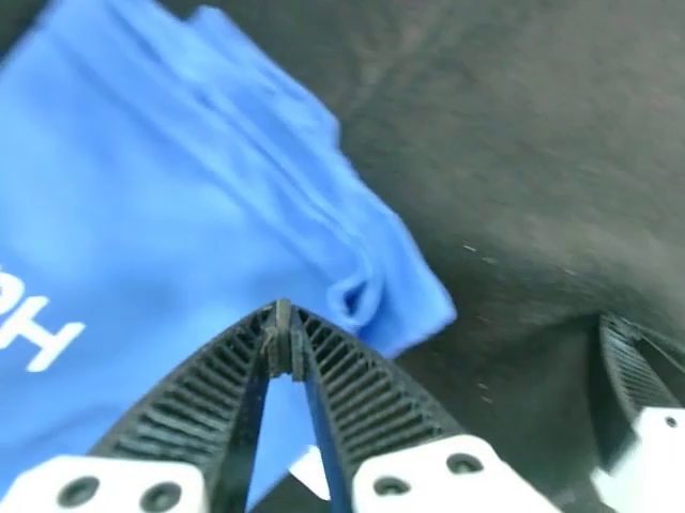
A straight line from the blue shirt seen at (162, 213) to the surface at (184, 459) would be 11.7 cm long.
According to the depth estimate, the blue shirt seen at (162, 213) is 17.7 cm from the camera.
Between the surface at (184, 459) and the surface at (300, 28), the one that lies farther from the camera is the surface at (300, 28).
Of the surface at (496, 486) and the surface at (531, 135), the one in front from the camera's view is the surface at (496, 486).
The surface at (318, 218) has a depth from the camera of 17.2 cm.
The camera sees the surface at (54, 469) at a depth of 7.3 cm.
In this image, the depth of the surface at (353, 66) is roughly 18.6 cm.
